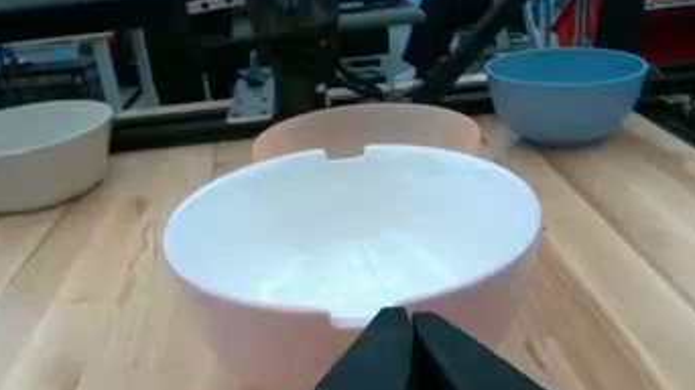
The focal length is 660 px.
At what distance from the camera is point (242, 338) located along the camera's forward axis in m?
0.269

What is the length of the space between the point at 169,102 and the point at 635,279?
2.752 ft

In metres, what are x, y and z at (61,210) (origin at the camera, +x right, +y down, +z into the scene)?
(-0.261, 0.014, 0.601)

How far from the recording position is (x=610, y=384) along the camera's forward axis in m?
0.325

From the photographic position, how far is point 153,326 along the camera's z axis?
1.350 feet

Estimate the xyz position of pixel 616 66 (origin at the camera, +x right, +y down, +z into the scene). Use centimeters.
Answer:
(26.9, -12.8, 66.0)

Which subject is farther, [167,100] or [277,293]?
[167,100]

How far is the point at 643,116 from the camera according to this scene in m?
0.700

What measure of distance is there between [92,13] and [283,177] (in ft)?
2.460

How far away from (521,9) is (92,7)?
2.092ft

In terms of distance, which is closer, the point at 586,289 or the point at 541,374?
the point at 541,374

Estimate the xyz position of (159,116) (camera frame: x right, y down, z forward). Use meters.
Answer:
(-0.227, -0.094, 0.802)

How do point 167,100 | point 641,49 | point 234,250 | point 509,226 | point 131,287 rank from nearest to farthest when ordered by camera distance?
point 509,226 → point 234,250 → point 131,287 → point 641,49 → point 167,100

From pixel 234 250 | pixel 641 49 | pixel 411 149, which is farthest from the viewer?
pixel 641 49

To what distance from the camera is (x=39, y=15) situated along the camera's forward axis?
3.285 ft

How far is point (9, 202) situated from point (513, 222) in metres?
0.463

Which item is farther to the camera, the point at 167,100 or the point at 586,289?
the point at 167,100

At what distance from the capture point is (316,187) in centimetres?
40.0

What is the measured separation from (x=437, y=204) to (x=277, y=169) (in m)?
0.097

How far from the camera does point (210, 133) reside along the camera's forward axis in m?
0.747

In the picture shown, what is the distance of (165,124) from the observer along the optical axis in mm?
778

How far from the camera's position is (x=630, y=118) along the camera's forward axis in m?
0.696

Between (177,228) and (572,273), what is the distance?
10.00 inches
